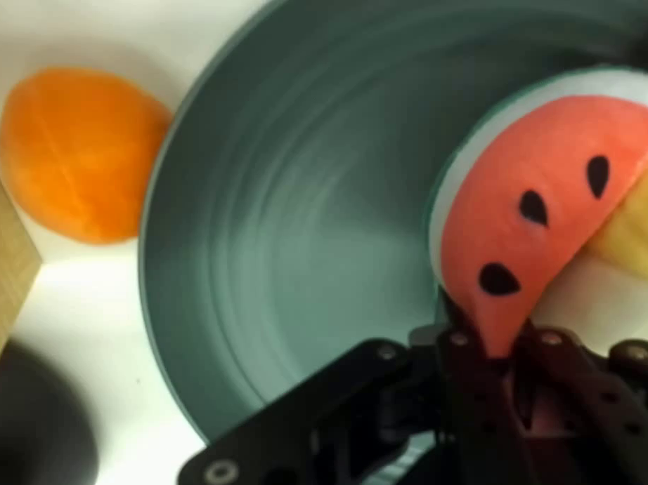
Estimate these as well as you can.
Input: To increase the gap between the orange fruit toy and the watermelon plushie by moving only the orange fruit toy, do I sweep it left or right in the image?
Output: Left.
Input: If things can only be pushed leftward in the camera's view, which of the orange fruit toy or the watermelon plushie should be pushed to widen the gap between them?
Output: The orange fruit toy.
